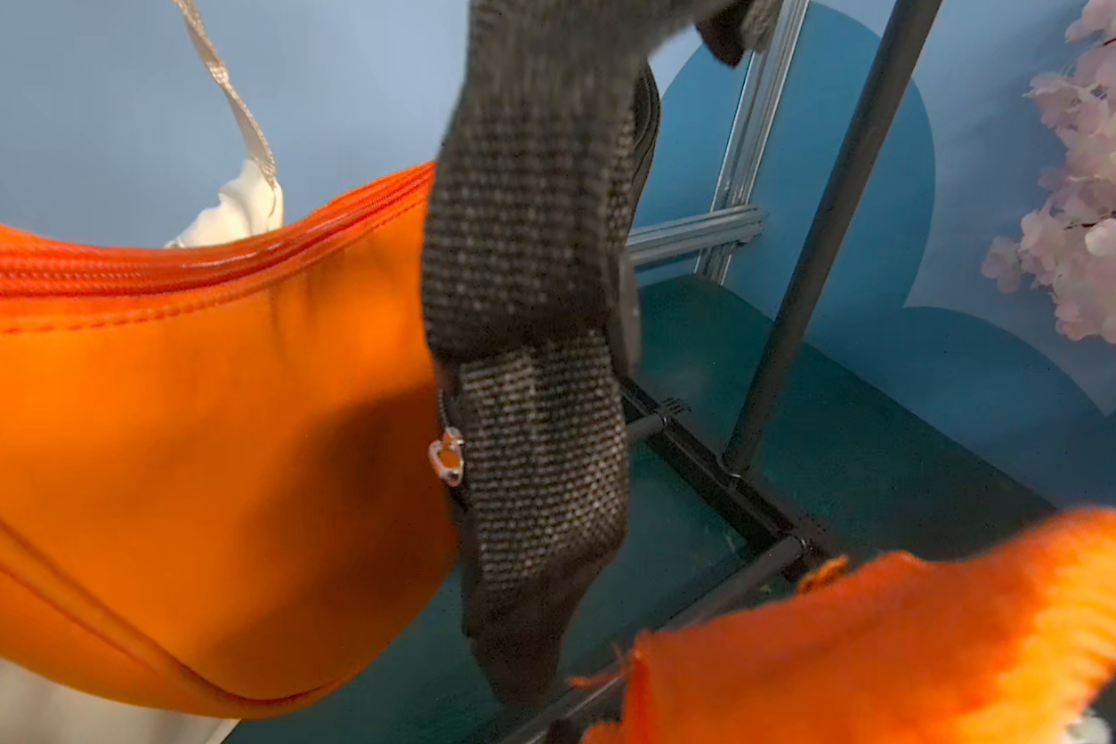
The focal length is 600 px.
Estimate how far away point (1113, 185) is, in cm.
43.7
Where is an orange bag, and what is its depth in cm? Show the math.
Position in the image: (90, 455)
Edges: (81, 247), (105, 695)
Span in the image = sqrt((105 - 81)^2 + (695 - 247)^2) = 449 px
Actual span ≈ 8.8 cm
Distance from the camera = focal length * actual span / span in the image = 600 * 8.8 / 449 = 11.8 cm
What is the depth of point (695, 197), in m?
0.780
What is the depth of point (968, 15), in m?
0.573
